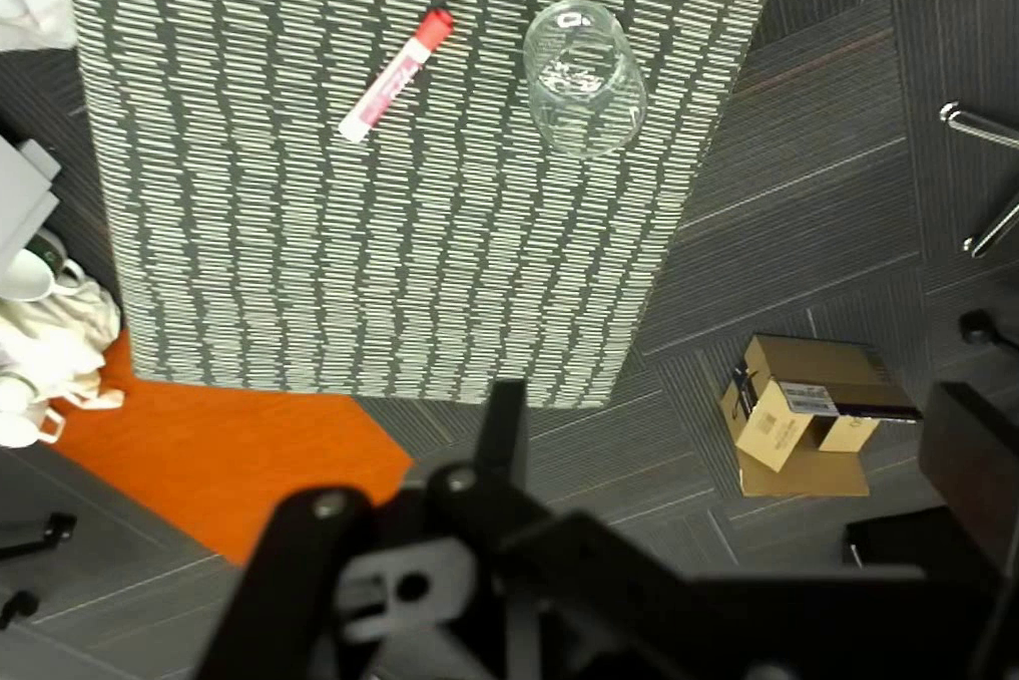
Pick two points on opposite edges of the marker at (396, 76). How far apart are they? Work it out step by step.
True size: about 12.1 cm
Edges: (348, 139), (447, 11)
Size in pixels = sqrt((447 - 348)^2 + (139 - 11)^2) = 162 px
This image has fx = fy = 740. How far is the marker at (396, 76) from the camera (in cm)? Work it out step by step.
Depth = focal length * true size / size in pixels = 740 * 12.1 / 162 = 55.3 cm
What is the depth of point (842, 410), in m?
1.503
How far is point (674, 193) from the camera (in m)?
0.655
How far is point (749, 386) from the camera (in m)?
1.616
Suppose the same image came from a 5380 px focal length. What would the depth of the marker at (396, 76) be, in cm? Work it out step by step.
Depth = focal length * true size / size in pixels = 5380 * 12.1 / 162 = 401.8 cm
